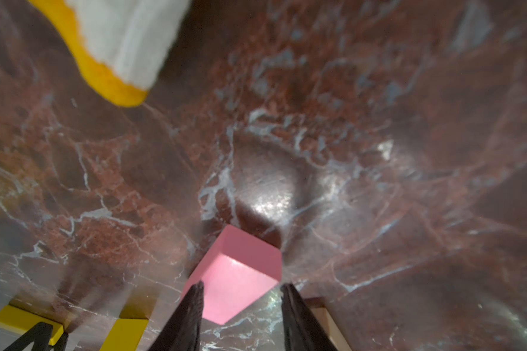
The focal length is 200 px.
Input: I need the distance between the fingertips and the pink block located at column 238, row 269. (Unit: centimetres) No need to be exact. Say it as you would aloud.
Output: two centimetres
Input: how far from the yellow block located at column 122, row 341 are the gripper tips right now
(Unit: centimetres) No need to be exact. Say it as you would aloud.
Output: fourteen centimetres
